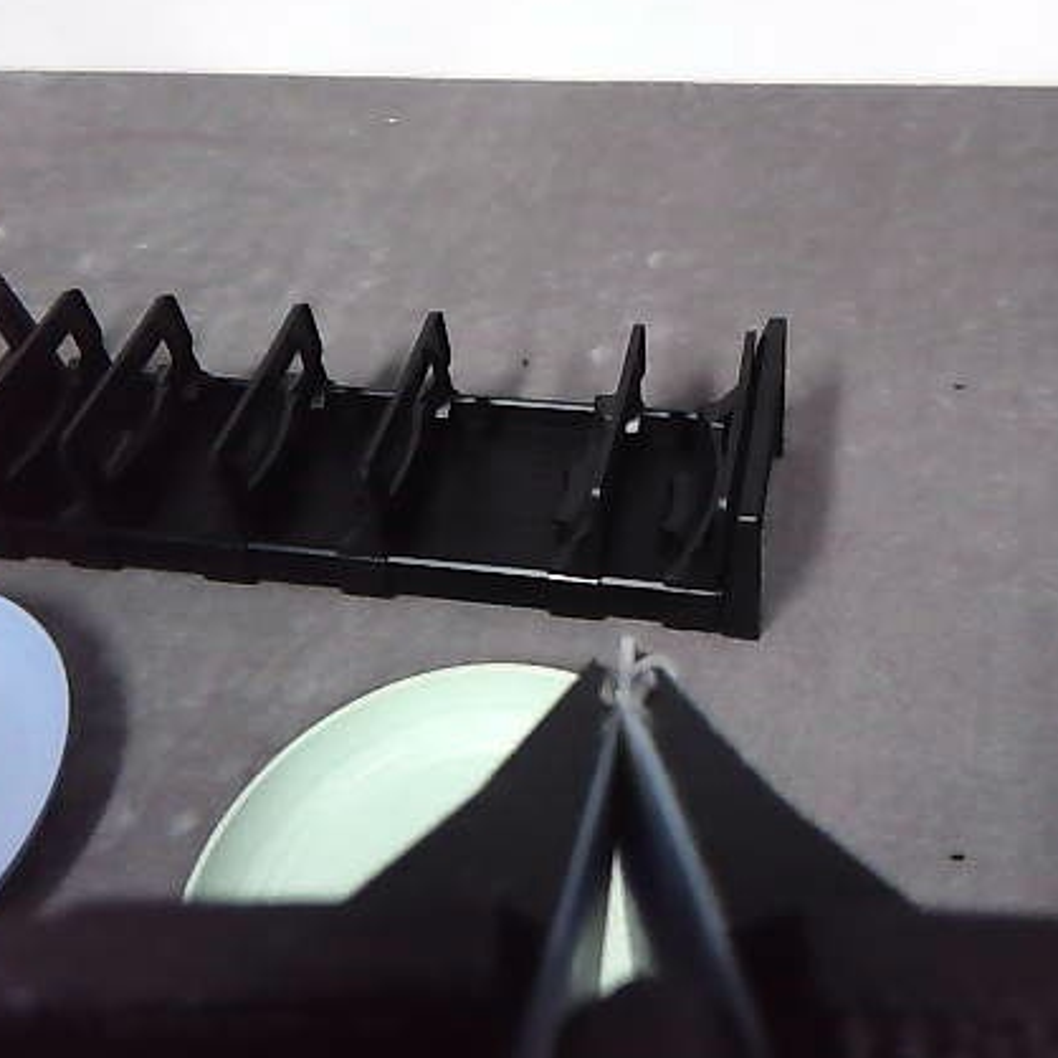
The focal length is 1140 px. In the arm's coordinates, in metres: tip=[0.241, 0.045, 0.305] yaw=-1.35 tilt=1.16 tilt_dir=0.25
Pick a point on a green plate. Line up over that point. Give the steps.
Green plate: pixel (363, 816)
Spot straight below the gripper: below the image
Error right in the image ≈ -0.120 m
Error up in the image ≈ 0.143 m
Image right, in the arm's axes = (cos(yaw), sin(yaw)) = (cos(-1.35), sin(-1.35)) = (0.219, -0.976)
Image up, in the arm's axes = (-sin(yaw), cos(yaw)) = (0.976, 0.219)
Move = error right · image right + error up · image up = -0.120 · (0.219, -0.976) + 0.143 · (0.976, 0.219) = (0.113, 0.148) m
Target = tip + move = (0.241, 0.045) + (0.113, 0.148) = (0.354, 0.193) m
Distance to move = √(0.113² + 0.148²) = 0.186 m
Already lined up (within 0.02 m)? 0.186 ≥ 0.02, so no
